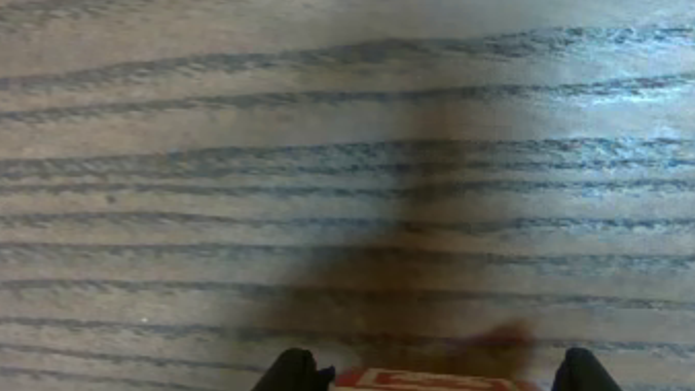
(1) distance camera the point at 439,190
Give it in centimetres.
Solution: It's 11.8 centimetres away.
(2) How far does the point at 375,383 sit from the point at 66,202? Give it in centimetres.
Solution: I get 7.5 centimetres.
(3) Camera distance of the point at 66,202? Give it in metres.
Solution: The point at 66,202 sits about 0.132 metres away.
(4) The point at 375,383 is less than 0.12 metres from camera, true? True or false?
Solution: true
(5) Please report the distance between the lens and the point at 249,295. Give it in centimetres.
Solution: 12.6 centimetres from the camera.
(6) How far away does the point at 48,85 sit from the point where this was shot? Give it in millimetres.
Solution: 131 millimetres.
